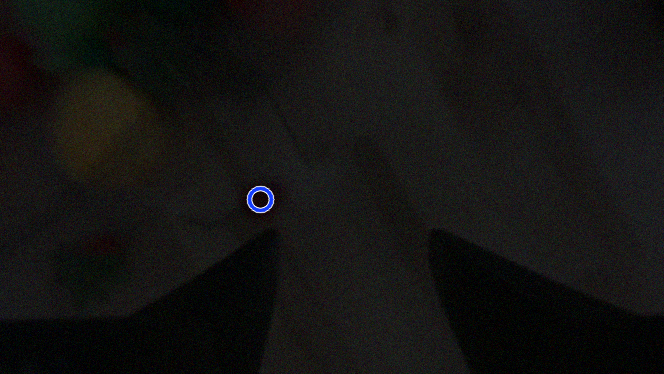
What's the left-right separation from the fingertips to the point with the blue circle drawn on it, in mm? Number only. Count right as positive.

-48

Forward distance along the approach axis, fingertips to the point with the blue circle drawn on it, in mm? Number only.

73

